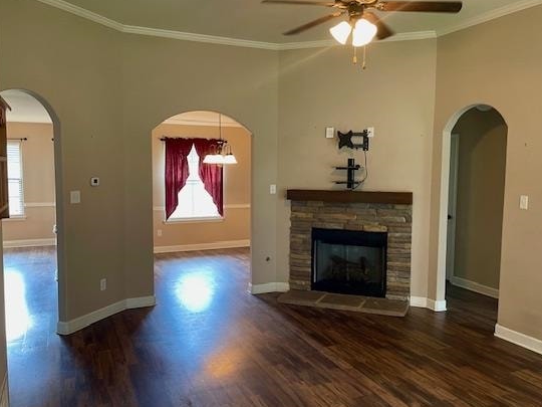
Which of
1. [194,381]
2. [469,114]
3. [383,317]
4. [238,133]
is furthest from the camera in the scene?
[238,133]

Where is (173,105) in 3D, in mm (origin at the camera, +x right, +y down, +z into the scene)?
(-1101, -1110, 4934)

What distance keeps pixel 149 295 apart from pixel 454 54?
14.0 feet

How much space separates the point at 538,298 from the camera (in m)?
3.77

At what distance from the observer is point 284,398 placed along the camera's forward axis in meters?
3.03

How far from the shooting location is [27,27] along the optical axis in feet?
12.3

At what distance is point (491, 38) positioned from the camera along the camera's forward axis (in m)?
4.09

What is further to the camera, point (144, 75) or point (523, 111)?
point (144, 75)

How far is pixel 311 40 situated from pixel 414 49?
1182 millimetres

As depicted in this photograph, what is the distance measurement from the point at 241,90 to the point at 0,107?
340cm

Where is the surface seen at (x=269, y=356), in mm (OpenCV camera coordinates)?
(-11, 1298, 3706)

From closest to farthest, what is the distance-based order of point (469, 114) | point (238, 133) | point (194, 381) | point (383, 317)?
1. point (194, 381)
2. point (383, 317)
3. point (469, 114)
4. point (238, 133)

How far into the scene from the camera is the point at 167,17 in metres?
4.37

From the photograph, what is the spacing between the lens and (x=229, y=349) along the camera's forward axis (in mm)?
3850

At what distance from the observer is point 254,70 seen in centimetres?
530

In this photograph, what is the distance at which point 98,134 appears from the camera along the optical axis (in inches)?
175

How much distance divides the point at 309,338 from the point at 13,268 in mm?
5401

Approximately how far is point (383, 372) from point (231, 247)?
574 centimetres

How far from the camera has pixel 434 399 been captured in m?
2.99

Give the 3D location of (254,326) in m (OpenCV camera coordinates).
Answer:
(-0.17, 1.24, 4.40)

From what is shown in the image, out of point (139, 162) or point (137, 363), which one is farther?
point (139, 162)

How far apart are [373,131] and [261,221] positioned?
5.78ft

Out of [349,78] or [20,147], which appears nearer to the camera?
[349,78]
